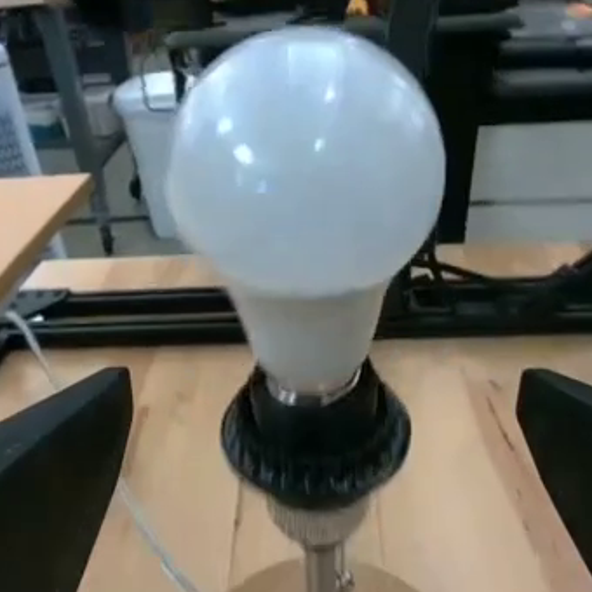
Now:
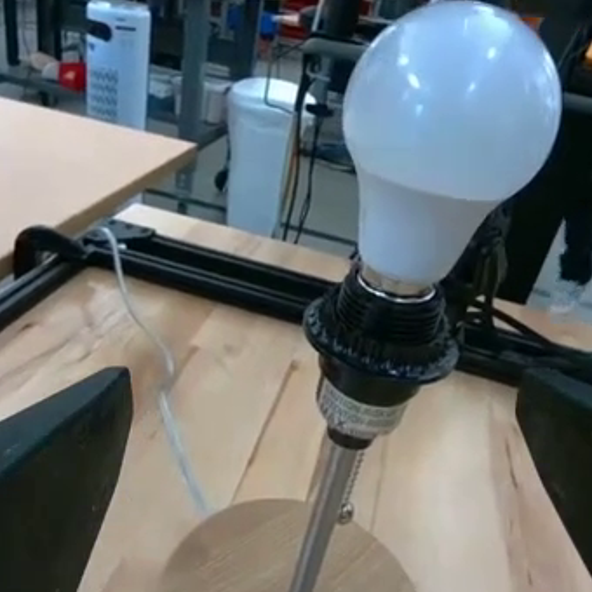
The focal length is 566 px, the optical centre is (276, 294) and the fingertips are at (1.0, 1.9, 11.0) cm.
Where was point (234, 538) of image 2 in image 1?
out of view
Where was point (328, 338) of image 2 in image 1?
[253, 465]
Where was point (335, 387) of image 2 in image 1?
[284, 505]
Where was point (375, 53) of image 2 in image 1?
[190, 117]
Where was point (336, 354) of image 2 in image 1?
[268, 484]
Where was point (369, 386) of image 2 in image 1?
[318, 502]
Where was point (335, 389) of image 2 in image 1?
[285, 507]
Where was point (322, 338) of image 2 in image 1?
[246, 467]
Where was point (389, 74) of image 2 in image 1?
[211, 147]
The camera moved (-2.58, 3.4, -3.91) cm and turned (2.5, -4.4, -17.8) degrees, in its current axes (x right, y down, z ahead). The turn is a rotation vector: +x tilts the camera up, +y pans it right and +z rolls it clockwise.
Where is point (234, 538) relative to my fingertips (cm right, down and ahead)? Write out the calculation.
Match in image 1: out of view, so can't triangulate
Depth by eye ≈ 31.4 cm
Right of the camera ≈ -2.4 cm
Down from the camera ≈ 13.7 cm
From the fingertips = (right, down, depth) - fingertips = (-2.4, 13.7, 31.4) - (1.0, 1.9, 11.0) = (-3.4, 11.8, 20.4) cm
Would closing now pinch that exact spot? no
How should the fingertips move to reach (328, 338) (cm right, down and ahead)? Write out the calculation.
Match in image 1: (253, 465)
Lens distortion: small
Corrected for the turn = (253, 465) rotated by (-2.5, 4.4, 17.8) degrees = (240, 483)
Disparity in y = 483 - 338 = 145 px
Pixels from centre = 483 - 294 = 189 px
Depth = (focal length · move down - pixels from centre · move ahead) / disparity = (566 · 3.4 - 189 · (-3.91)) / 145 = (1924.4 - (-738.99)) / 145 = 2663.39 / 145 = 18.4 cm
Right of the camera = (x - centre x) · depth / focal length = (328 - 276) · 18.4 / 566 = 1.7 cm
Down from the camera = (y - centre y) · depth / focal length = (338 - 294) · 18.4 / 566 = 1.4 cm
From the fingertips = (right, down, depth) - fingertips = (1.7, 1.4, 18.4) - (1.0, 1.9, 11.0) = (0.7, -0.5, 7.4) cm
Would closing now pinch that exact spot? no
